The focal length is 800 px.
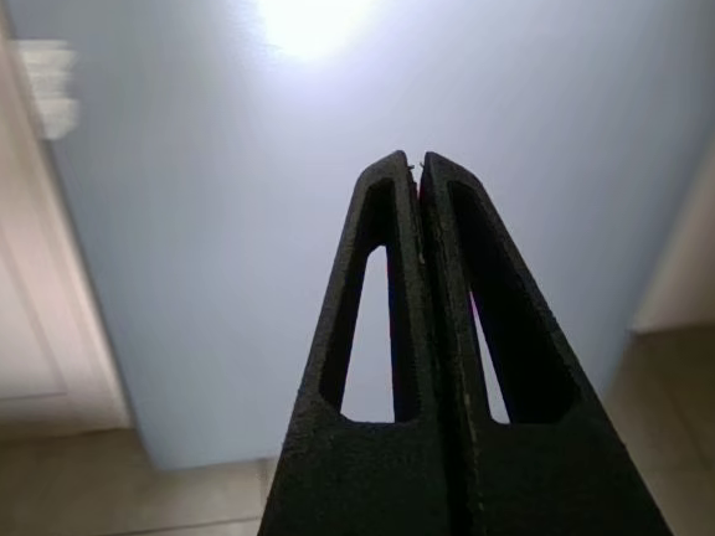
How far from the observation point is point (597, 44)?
63.9 centimetres

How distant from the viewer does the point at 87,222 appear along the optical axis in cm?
71.2

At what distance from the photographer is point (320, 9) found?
0.58 m

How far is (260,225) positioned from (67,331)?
348 mm

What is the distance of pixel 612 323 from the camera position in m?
0.96

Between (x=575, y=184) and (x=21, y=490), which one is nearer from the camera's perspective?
(x=575, y=184)

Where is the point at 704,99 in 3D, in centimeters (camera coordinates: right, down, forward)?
(30.6, -14.9, 70.2)

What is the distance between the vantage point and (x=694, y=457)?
109.9 centimetres

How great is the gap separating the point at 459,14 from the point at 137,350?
495 mm

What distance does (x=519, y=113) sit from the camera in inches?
26.93

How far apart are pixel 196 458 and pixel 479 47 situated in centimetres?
66.9

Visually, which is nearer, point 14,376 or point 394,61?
point 394,61

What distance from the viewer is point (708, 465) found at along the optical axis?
109.1 centimetres

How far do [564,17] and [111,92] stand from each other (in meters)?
0.36

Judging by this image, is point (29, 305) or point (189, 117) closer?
point (189, 117)

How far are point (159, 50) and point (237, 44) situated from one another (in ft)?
0.19

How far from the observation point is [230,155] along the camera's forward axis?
0.68 meters

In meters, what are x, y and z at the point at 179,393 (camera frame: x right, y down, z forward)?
(-0.206, 0.143, 0.936)

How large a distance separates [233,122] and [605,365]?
0.61 metres

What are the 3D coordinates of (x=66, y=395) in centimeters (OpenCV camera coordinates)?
(-37.9, 16.3, 105.3)

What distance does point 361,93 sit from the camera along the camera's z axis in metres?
0.65
